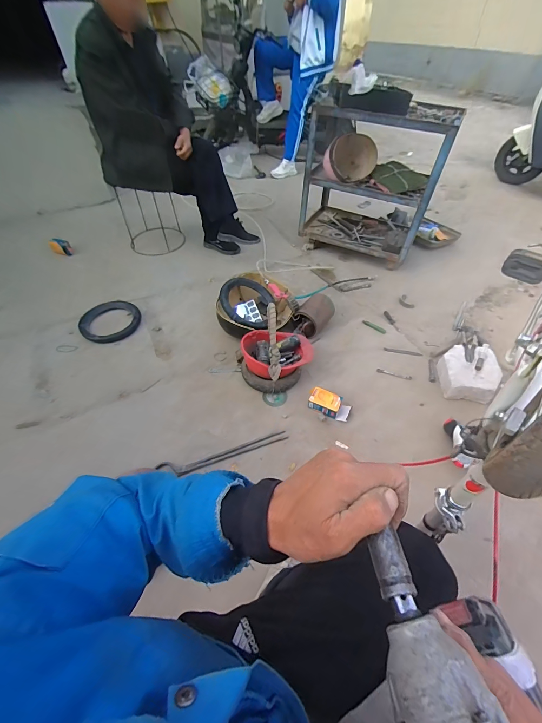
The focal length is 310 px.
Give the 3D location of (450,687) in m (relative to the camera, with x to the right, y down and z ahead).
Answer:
(0.098, 0.177, 0.171)

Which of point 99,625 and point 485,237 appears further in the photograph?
point 485,237

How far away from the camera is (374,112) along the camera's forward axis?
140.8 centimetres

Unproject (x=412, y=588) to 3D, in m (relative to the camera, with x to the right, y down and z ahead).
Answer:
(0.097, 0.156, 0.216)

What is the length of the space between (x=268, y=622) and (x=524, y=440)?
0.42 metres

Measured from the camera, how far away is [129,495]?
345mm

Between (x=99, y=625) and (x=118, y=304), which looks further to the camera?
(x=118, y=304)

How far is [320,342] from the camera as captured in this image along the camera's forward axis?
1.42 metres

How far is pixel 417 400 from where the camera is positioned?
1196 millimetres

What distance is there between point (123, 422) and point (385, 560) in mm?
1175

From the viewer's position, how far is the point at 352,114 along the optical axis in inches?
57.07

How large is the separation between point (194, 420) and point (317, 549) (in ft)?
3.29

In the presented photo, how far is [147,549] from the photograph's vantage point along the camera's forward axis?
12.67 inches

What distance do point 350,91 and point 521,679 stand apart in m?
1.84

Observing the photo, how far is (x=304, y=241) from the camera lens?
1941mm

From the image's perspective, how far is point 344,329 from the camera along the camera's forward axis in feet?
4.91

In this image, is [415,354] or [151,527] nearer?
[151,527]

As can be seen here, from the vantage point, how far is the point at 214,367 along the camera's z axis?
4.445ft

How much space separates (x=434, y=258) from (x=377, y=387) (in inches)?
48.47

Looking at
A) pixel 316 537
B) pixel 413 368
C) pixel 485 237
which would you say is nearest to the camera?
pixel 316 537

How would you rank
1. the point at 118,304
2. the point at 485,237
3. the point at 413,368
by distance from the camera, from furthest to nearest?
the point at 485,237, the point at 118,304, the point at 413,368

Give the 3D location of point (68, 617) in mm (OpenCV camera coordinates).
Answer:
(-150, 190, 232)

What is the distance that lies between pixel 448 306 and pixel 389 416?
0.86 meters
